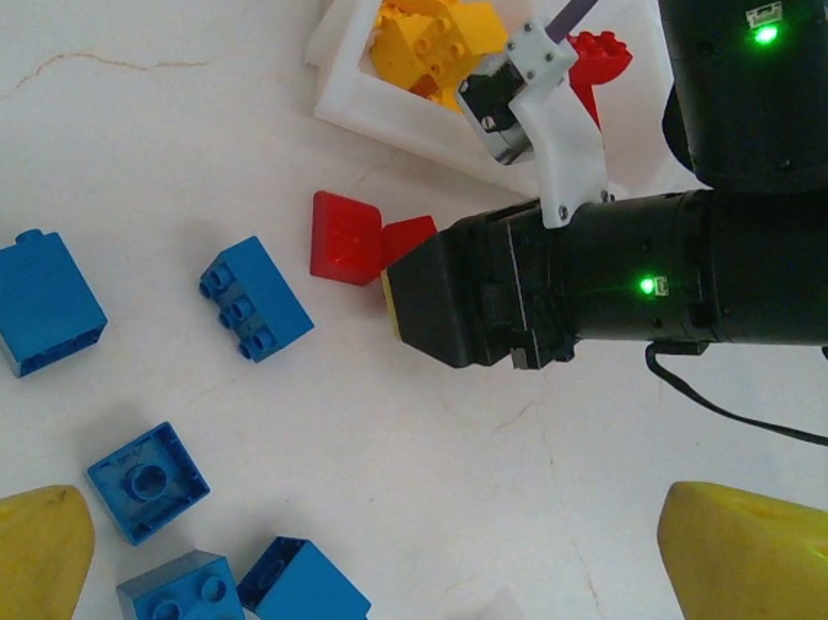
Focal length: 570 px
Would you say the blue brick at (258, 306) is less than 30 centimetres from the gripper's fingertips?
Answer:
Yes.
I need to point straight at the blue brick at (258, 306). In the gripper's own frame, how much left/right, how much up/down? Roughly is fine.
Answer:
Left by 5 centimetres / down by 3 centimetres.
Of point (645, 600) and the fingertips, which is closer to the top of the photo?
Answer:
The fingertips.
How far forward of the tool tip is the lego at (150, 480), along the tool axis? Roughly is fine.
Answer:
9 centimetres.
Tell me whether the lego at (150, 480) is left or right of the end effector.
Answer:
Left.
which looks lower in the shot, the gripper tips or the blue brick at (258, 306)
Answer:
The gripper tips.
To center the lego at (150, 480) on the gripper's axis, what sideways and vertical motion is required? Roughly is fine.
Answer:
Left by 8 centimetres / down by 8 centimetres.
